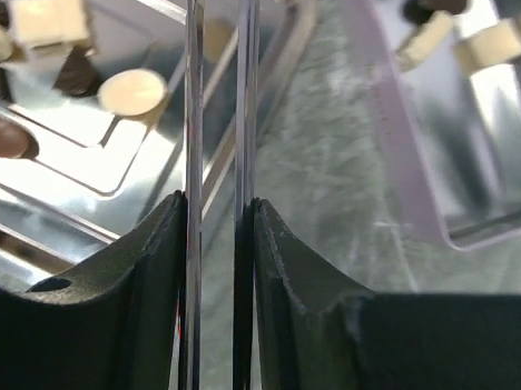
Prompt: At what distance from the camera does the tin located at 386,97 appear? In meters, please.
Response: 0.272m, roughly.

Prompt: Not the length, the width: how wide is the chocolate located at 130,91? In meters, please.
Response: Best guess: 0.028m.

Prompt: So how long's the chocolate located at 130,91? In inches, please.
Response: About 1.6in, I think.

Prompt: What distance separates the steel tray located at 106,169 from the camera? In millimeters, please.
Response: Maybe 278mm.

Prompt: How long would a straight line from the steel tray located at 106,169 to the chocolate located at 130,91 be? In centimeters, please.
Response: I get 5.3cm.

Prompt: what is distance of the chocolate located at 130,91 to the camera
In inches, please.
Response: Depth: 10.4in.

